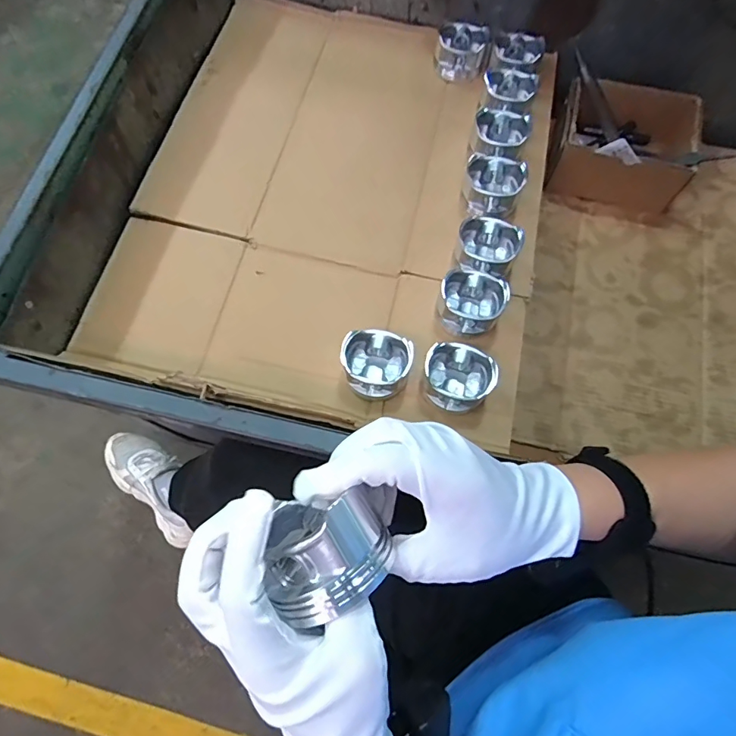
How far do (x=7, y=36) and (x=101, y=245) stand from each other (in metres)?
1.45

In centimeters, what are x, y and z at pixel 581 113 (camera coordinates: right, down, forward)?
(34.5, -40.9, 75.5)

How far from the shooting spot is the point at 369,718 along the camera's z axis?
0.21m

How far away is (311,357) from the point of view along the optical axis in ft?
1.77

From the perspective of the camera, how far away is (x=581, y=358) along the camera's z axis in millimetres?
673

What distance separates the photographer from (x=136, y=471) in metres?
0.81

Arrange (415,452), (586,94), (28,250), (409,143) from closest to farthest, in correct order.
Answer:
(415,452), (28,250), (409,143), (586,94)

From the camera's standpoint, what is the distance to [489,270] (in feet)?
1.81

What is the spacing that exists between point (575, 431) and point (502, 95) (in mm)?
484

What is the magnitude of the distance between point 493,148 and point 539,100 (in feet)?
0.45

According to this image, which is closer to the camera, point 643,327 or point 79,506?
point 643,327

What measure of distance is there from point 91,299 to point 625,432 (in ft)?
2.38

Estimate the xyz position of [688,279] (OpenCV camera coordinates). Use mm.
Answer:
(499, -136, 718)

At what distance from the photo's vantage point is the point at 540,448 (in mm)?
626

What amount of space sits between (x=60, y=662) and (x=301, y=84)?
1199 millimetres

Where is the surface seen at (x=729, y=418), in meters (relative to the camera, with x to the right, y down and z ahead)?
(0.506, 0.073, 0.636)

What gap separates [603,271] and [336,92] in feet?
1.60

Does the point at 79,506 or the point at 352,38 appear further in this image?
the point at 79,506

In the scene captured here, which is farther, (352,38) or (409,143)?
(352,38)

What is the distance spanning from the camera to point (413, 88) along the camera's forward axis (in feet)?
2.29

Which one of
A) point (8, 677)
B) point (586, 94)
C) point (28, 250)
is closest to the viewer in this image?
point (28, 250)

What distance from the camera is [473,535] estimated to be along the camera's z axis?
24.5cm

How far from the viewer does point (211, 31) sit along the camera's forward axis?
0.70 metres
